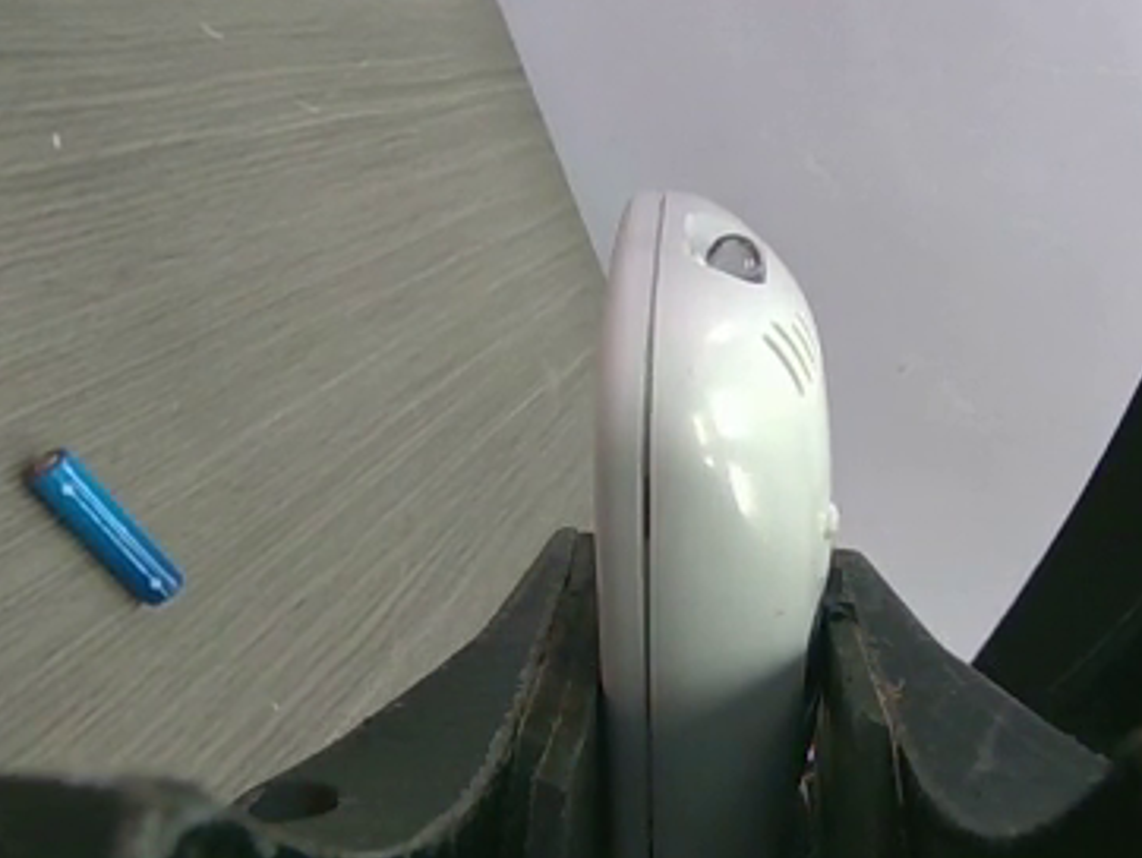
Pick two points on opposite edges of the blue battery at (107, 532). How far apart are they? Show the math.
Real size ≈ 4.4 cm
Edge pixels: (40, 459), (168, 598)
Size in the image = sqrt((168 - 40)^2 + (598 - 459)^2) = 189 px
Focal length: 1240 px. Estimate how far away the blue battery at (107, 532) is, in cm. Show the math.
Depth = focal length * real size / size in the image = 1240 * 4.4 / 189 = 28.9 cm
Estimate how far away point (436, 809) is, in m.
0.073
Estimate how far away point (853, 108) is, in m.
0.673
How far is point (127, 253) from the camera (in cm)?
32.6
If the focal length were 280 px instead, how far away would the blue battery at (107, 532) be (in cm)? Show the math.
Depth = focal length * real size / size in the image = 280 * 4.4 / 189 = 6.5 cm
